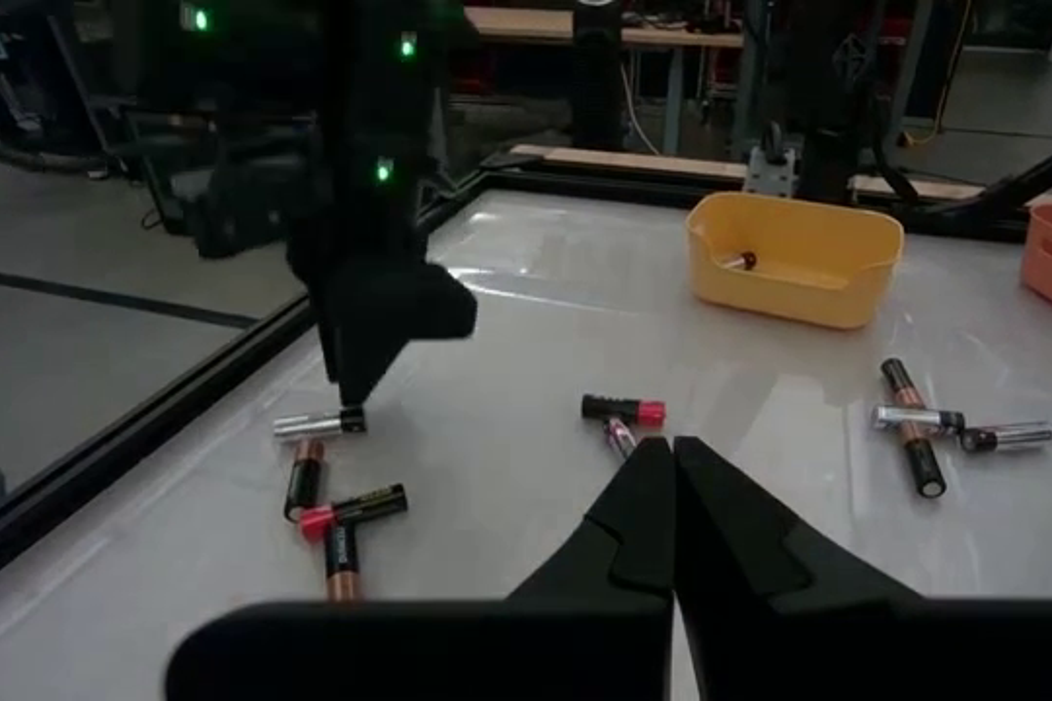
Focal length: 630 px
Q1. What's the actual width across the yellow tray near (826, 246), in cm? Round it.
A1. 15 centimeters.

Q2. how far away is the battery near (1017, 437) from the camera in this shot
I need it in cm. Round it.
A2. 36 centimeters.

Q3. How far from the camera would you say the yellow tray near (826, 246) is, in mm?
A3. 513 millimeters.

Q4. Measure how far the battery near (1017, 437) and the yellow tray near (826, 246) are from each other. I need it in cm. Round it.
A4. 22 centimeters.

